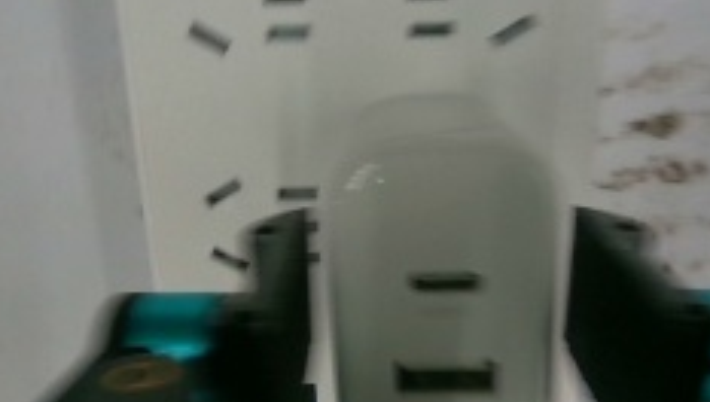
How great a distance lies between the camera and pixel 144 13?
12.0 centimetres

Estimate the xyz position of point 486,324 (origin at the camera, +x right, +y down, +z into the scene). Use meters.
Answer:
(0.018, 0.017, 0.090)

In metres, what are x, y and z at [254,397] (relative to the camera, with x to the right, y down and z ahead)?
(-0.012, 0.023, 0.076)

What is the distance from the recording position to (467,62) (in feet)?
0.388

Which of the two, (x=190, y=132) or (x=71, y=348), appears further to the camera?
(x=71, y=348)

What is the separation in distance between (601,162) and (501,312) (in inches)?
2.94

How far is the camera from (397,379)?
0.304 ft

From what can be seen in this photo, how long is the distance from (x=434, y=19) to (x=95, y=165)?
89 mm

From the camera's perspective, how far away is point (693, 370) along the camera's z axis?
0.071 metres

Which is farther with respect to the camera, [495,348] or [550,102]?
[550,102]

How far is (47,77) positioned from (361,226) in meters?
0.101

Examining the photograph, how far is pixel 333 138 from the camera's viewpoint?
0.123 meters

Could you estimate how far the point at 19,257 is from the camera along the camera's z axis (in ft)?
0.544

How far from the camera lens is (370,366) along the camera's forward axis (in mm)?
93

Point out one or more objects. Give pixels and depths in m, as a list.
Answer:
- white charger (443, 321): 0.090 m

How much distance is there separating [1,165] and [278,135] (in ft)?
0.258

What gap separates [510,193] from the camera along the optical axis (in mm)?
85

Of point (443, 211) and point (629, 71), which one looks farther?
point (629, 71)
